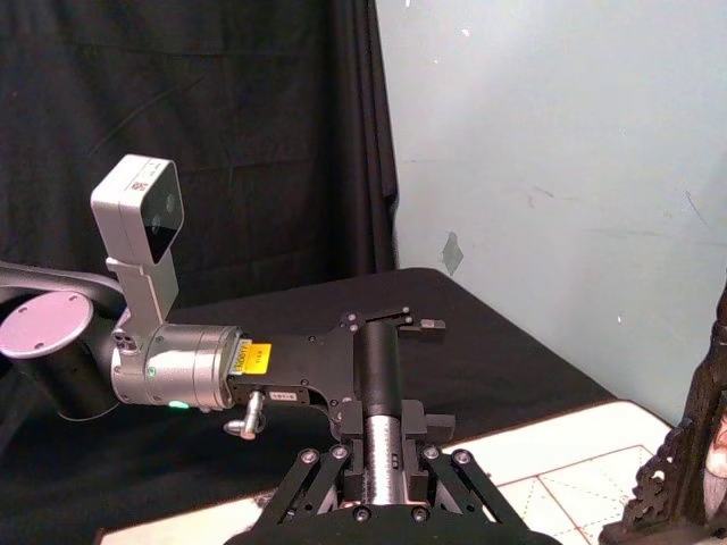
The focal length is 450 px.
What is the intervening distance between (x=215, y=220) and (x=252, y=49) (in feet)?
1.116

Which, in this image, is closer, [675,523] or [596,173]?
[675,523]

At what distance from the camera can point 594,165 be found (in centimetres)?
44.5

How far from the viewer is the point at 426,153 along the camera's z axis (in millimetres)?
801

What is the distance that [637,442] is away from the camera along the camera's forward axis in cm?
38.6

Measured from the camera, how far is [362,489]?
0.142 m

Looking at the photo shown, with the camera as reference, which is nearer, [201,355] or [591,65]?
[201,355]

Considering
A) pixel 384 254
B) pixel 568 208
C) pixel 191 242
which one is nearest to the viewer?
pixel 568 208

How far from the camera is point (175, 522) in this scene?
33.6 centimetres

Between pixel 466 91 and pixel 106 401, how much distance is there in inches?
23.44

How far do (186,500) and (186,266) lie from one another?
633mm

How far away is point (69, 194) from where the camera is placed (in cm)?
78.7

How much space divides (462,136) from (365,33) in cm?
33.5

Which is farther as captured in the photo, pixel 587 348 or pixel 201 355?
pixel 587 348

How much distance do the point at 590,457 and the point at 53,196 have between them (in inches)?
35.11

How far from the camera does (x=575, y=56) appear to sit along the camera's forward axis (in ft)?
1.486

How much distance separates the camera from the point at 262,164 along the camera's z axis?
919 mm

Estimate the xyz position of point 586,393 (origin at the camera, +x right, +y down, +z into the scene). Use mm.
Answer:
(227, 122, 452)

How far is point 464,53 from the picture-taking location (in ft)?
2.092

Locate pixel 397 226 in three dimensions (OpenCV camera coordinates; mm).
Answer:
(72, -106, 1000)

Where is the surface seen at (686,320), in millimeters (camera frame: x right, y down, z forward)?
(277, 41, 379)

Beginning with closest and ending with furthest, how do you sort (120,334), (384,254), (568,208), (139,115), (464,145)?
(120,334) < (568,208) < (464,145) < (139,115) < (384,254)

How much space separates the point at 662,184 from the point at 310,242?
2.429ft
